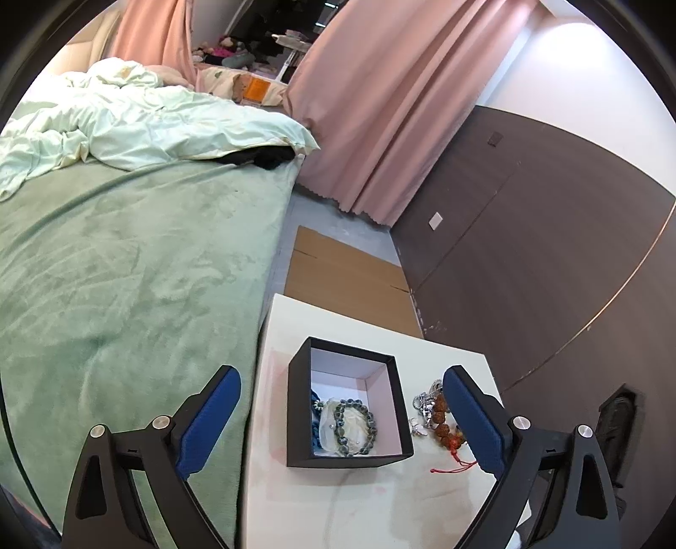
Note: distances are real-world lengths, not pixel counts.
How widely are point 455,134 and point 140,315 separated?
182.0 cm

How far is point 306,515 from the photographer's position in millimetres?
167

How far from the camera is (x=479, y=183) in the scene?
3.628 ft

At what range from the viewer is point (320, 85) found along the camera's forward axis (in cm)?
108.2

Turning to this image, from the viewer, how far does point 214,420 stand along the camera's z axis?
80mm

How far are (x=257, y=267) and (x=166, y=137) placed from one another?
42.4 cm

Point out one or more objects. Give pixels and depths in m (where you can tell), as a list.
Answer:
- green bead bracelet [355,429]
- red cord [453,451]
- white table [338,321]: 0.362 m

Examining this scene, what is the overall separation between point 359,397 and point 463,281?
3.116 ft

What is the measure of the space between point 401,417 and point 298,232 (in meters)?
1.200

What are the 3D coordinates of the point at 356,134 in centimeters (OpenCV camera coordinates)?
(9.6, -93.1, 132.2)

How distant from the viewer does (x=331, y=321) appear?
0.356m

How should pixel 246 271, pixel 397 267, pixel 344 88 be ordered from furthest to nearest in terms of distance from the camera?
pixel 397 267
pixel 344 88
pixel 246 271

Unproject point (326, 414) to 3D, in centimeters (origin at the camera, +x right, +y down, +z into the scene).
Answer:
(-1.3, 11.6, 23.3)

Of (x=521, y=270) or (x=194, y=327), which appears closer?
(x=194, y=327)

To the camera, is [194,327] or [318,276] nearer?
[194,327]

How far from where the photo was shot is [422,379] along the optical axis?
0.361 meters

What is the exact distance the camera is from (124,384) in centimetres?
16.7

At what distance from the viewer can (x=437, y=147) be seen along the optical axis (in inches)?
54.34
